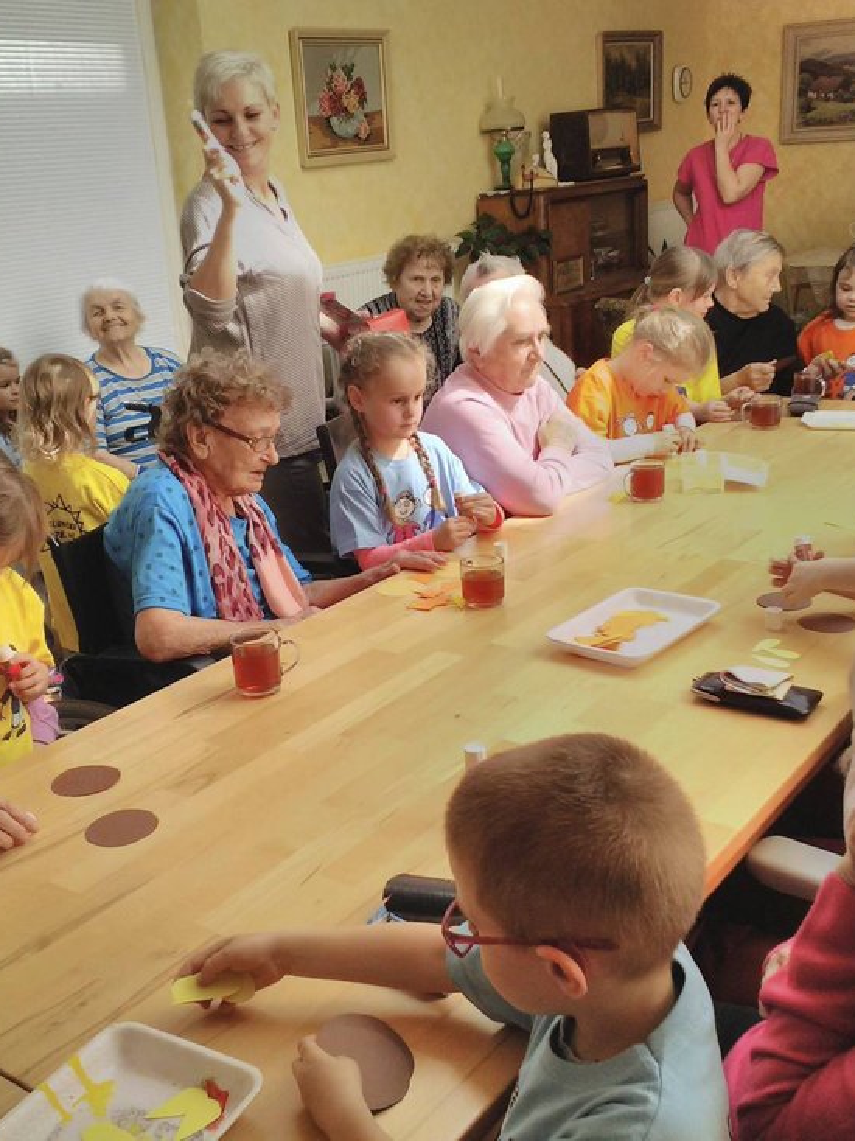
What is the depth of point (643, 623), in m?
2.174
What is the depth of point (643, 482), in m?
3.008
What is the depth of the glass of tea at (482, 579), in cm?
232.2
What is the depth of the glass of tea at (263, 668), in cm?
199.0
